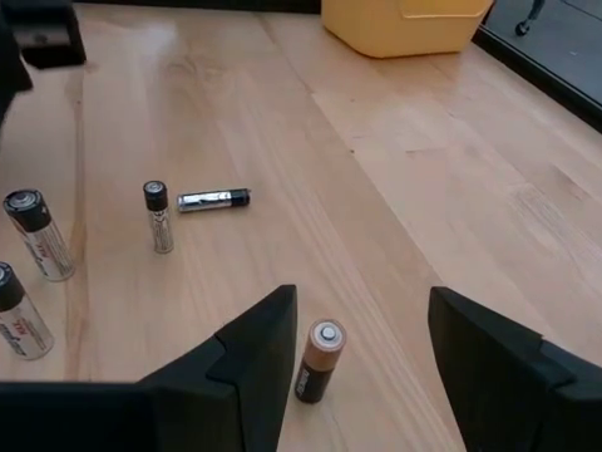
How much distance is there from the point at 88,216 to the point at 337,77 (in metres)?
0.280

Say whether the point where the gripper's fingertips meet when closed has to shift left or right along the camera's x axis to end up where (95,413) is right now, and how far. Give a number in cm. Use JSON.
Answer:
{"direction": "left", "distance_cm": 3.5}

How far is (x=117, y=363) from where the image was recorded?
0.594 ft

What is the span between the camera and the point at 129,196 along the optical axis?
0.255m

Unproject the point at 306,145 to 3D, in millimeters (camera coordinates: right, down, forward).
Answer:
(5, -63, 321)

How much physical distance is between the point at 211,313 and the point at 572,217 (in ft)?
0.908

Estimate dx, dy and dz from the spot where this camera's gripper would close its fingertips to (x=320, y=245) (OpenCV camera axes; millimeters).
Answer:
(-6, -8, 138)

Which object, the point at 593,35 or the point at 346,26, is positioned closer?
the point at 346,26

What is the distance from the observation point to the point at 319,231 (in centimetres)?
25.5

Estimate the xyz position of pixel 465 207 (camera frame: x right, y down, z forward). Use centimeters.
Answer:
(12.1, -1.3, 29.1)

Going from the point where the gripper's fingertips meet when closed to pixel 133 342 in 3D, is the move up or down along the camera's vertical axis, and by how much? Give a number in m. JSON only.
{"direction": "down", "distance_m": 0.033}

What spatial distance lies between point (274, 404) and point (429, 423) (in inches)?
5.08

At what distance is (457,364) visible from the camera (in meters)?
0.085

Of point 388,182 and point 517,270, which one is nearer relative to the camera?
point 517,270

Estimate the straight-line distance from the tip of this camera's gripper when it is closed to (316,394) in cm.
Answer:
8.3

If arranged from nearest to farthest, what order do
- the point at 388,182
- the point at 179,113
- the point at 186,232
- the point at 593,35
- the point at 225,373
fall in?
the point at 225,373 → the point at 186,232 → the point at 388,182 → the point at 179,113 → the point at 593,35

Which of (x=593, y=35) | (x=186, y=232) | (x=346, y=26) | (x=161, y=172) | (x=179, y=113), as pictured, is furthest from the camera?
(x=593, y=35)

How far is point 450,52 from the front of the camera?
0.515m

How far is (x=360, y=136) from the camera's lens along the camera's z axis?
1.121ft

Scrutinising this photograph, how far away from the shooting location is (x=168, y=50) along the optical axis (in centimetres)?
40.0

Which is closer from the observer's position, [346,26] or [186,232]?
[186,232]

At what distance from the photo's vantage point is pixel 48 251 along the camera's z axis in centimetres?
19.2

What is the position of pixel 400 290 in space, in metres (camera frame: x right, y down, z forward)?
(0.057, 0.037, 0.229)

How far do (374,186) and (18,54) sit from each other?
0.222 metres

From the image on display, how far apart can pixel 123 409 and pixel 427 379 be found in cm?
18.4

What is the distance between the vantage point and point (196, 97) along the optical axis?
348 millimetres

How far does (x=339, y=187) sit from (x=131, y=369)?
0.173 meters
